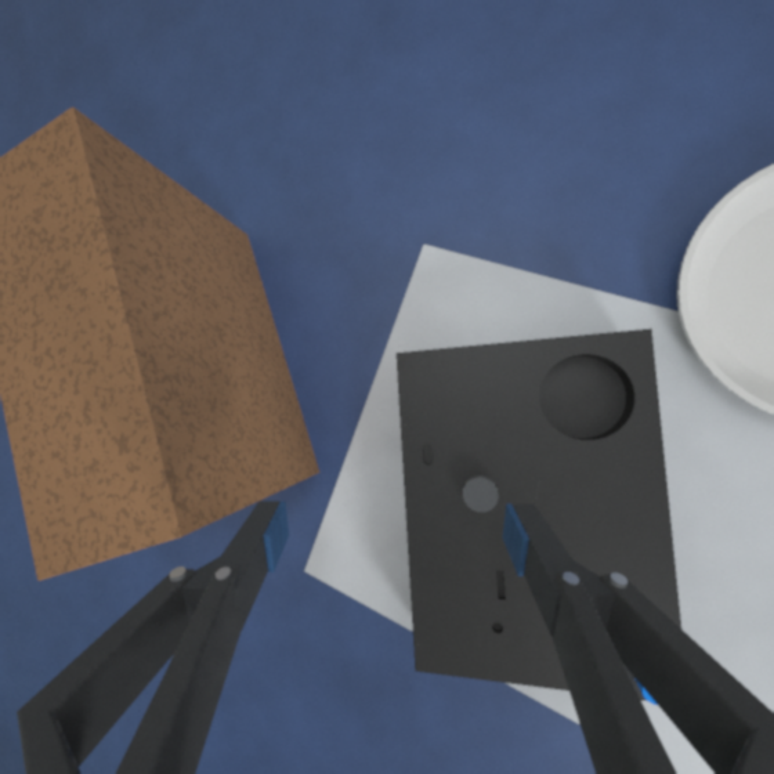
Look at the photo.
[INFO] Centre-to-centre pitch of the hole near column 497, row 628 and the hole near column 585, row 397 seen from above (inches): 5.6 inches
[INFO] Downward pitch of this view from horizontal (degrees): 76 deg
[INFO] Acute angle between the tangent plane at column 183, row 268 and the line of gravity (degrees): 0 deg
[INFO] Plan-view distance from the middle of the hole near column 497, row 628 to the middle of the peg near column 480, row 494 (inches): 3.1 inches
